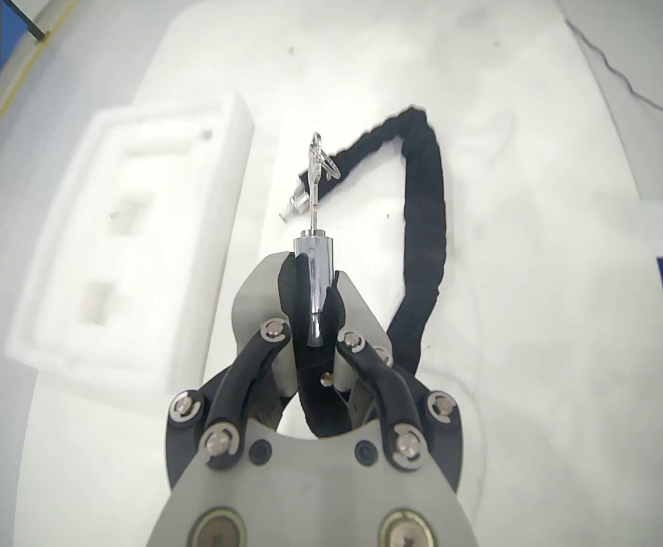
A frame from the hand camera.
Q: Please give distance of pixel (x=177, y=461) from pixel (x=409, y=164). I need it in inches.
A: 10.3
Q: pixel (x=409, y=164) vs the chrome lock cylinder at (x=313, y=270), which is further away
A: pixel (x=409, y=164)
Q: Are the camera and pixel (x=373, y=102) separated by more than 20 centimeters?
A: yep
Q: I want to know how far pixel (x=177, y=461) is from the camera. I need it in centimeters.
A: 5.8
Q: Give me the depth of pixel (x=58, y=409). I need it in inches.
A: 8.8
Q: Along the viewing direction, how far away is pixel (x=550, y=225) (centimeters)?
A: 20.2
